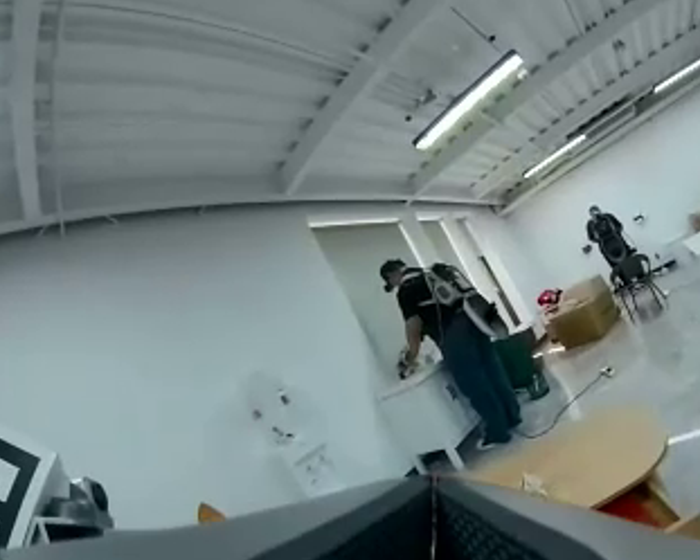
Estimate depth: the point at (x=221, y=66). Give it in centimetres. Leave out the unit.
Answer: 190.7
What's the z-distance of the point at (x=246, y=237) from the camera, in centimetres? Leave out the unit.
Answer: 288.5
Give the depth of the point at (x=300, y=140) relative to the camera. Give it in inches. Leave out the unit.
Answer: 110.4
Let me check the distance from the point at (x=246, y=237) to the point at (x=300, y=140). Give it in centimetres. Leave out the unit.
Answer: 89.9
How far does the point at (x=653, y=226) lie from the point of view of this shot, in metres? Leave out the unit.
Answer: 3.672
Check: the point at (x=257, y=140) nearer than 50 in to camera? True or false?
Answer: false
